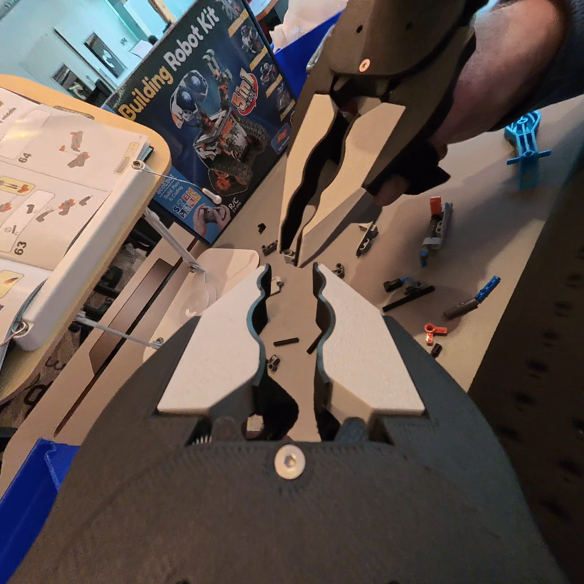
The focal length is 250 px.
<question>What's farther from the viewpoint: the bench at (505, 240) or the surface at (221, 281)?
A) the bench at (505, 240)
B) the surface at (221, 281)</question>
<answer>B) the surface at (221, 281)</answer>
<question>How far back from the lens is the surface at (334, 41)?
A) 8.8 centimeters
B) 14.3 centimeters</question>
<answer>B) 14.3 centimeters</answer>
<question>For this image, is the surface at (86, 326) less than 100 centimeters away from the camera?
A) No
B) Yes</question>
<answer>A) No</answer>
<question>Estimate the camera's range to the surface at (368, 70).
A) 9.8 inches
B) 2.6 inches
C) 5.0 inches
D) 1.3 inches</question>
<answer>C) 5.0 inches</answer>
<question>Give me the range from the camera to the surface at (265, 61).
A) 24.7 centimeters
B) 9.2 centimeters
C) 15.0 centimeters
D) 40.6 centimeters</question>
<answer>D) 40.6 centimeters</answer>
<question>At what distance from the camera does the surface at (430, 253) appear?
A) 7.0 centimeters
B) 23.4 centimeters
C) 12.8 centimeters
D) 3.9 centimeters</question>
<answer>B) 23.4 centimeters</answer>
